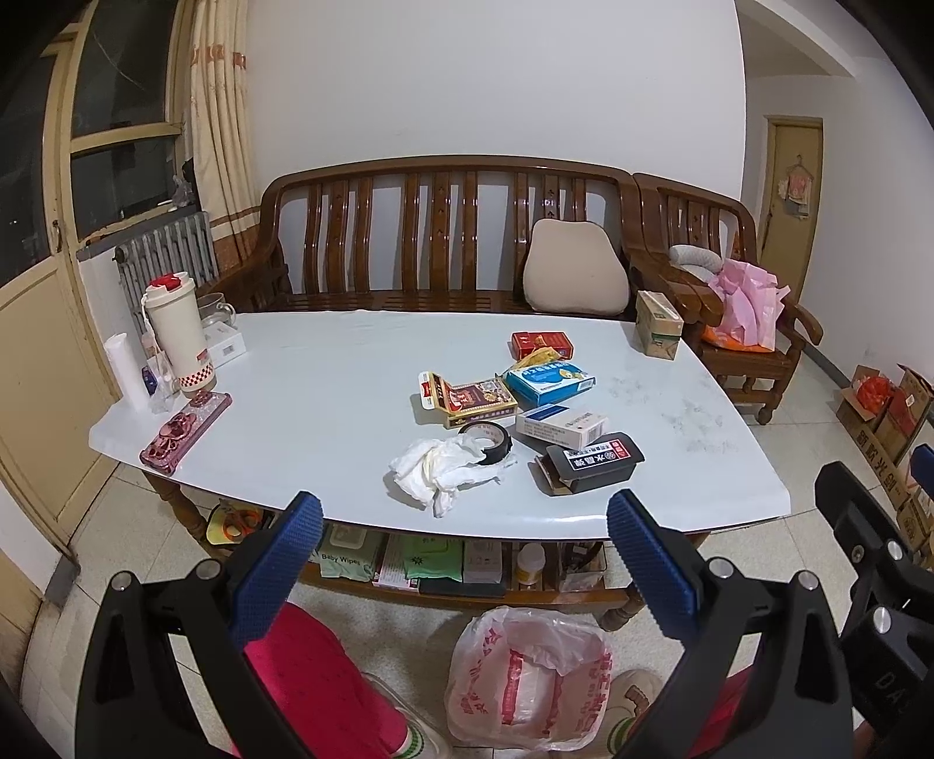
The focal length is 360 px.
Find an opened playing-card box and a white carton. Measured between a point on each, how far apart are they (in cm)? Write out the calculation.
Opened playing-card box: pixel (467, 399), depth ≈ 43.0 cm
White carton: pixel (561, 426), depth ≈ 34.6 cm
Difference in the image plane ≈ 9.6 cm
Depth difference = 43.0 - 34.6 = 8.4 cm
Straight-line distance = sqrt(difference in the image plane^2 + depth difference^2) = sqrt(9.6^2 + 8.4^2) = 12.8 cm
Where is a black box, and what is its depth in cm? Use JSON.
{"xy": [592, 461], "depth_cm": 33.2}
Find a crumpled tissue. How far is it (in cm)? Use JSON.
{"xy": [440, 470], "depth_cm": 31.9}
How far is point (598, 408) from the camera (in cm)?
44.1
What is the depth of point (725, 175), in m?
1.148
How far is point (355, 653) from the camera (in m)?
0.588
